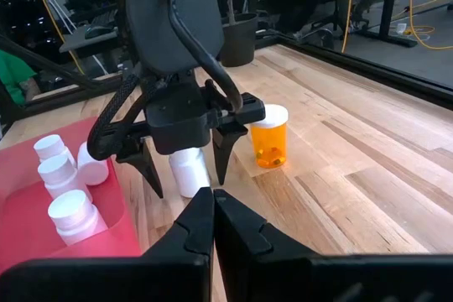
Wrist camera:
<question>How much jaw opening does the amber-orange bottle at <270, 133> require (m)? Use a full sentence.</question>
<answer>Edge to edge, the amber-orange bottle at <270, 133> spans 0.040 m.</answer>
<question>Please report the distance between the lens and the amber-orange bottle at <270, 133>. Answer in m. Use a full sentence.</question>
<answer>From where the picture was taken, the amber-orange bottle at <270, 133> is about 0.304 m away.</answer>
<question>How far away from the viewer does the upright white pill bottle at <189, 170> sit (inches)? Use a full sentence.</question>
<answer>The depth of the upright white pill bottle at <189, 170> is 11.7 in.</answer>
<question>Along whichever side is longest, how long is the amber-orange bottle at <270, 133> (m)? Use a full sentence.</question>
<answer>From one end to the other, the amber-orange bottle at <270, 133> is roughly 0.077 m.</answer>
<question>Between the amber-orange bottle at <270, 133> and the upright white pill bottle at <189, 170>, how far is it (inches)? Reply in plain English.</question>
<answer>Straight-line distance, the upright white pill bottle at <189, 170> to the amber-orange bottle at <270, 133>: 3.9 in.</answer>
